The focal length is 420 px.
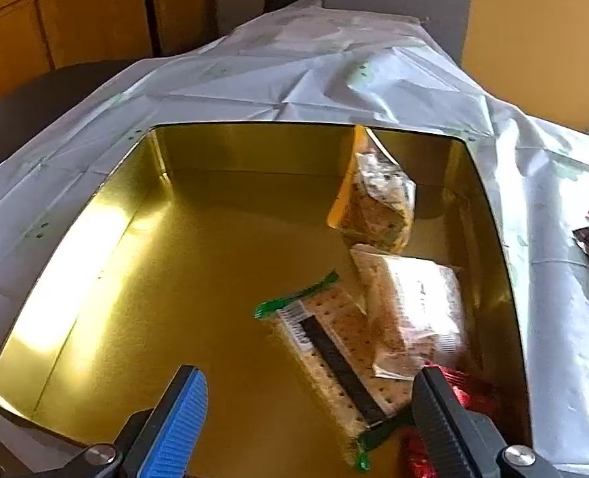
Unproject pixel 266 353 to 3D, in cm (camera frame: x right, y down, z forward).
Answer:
(-1.7, 6.8, 24.1)

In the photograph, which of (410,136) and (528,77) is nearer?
(410,136)

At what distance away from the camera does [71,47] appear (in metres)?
0.822

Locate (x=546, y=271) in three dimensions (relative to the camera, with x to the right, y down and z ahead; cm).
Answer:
(19.4, 2.3, 27.8)

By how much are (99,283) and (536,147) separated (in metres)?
0.444

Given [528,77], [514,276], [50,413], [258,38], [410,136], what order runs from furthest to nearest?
[528,77] → [258,38] → [410,136] → [514,276] → [50,413]

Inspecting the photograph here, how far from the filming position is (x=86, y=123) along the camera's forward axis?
48.3cm

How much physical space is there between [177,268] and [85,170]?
200mm

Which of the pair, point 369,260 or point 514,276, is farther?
point 514,276

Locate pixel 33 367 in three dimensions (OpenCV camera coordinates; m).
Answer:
(-0.163, 0.077, 0.213)

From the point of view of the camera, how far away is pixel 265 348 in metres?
0.244

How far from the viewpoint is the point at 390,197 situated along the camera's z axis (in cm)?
24.7

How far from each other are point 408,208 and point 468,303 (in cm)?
7.7

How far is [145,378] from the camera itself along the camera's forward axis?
0.232 metres

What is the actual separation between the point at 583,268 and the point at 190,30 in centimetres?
133.6

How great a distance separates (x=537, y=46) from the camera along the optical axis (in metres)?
0.788

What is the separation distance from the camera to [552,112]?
0.851 metres

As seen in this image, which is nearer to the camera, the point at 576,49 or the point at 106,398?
the point at 106,398

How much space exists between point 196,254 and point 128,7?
0.994 m

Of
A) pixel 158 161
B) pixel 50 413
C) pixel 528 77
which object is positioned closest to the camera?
pixel 50 413

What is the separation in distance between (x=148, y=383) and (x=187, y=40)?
4.224 ft

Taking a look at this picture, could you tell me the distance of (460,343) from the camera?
201 millimetres

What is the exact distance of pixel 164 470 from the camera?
0.253ft
